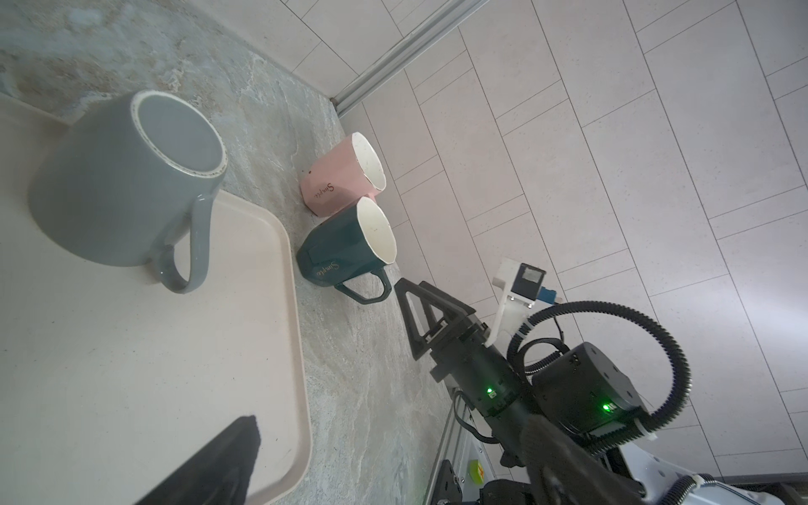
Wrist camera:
**Question:** To widen the gap between the dark mug at column 349, row 248 and the grey mug at column 127, row 181 by moving only the dark mug at column 349, row 248, should it be shoved left or right in the image?
**Answer:** right

**Question:** First claim: the pink mug at column 343, row 177 is not nearer the camera than the grey mug at column 127, row 181. Second claim: the grey mug at column 127, row 181 is not nearer the camera than the pink mug at column 343, row 177. Which is mistaken, the first claim or the second claim?
**Answer:** the second claim

**Question:** If the gripper shifted slightly right, as seen from its camera, would its distance to the pink mug at column 343, row 177 become smaller or larger?
**Answer:** larger

**Question:** Which way, left or right in the camera's view, would the grey mug at column 127, row 181 move if kicked on the side turned toward the pink mug at column 343, row 177?
**Answer:** left

